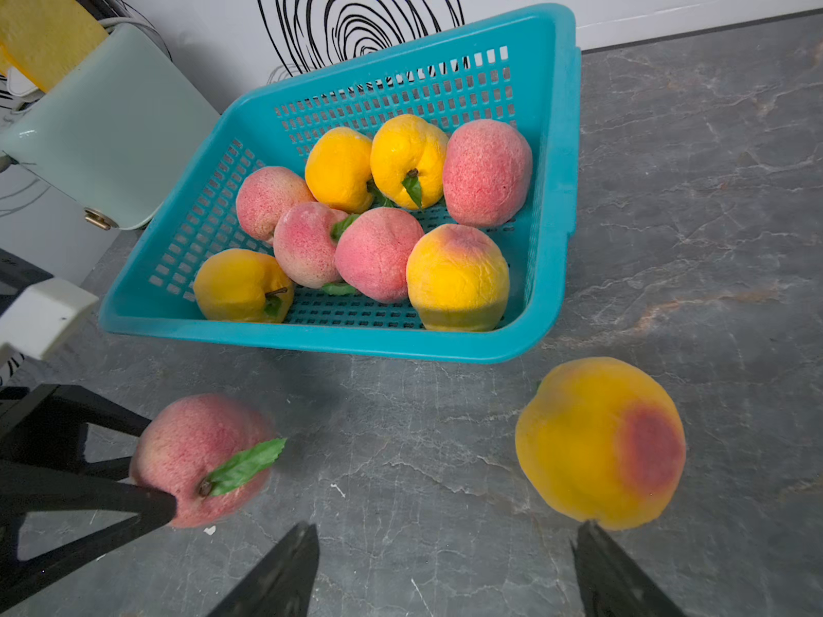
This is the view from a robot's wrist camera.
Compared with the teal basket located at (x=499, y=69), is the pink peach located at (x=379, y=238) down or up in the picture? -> down
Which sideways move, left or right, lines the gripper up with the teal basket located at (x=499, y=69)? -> right
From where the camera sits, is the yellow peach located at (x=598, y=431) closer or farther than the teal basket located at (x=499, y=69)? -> closer
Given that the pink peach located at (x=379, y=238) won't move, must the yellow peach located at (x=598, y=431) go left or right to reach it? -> left
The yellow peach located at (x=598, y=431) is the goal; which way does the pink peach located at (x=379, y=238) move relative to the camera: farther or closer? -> closer
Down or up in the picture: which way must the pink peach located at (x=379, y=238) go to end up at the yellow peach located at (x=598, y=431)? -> down
